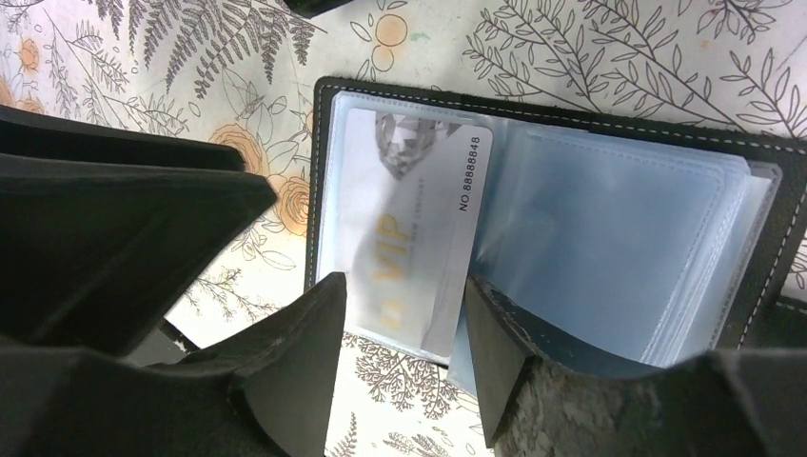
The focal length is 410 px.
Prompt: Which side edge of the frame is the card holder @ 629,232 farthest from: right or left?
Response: Left

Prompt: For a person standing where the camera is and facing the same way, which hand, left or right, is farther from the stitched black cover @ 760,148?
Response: Left

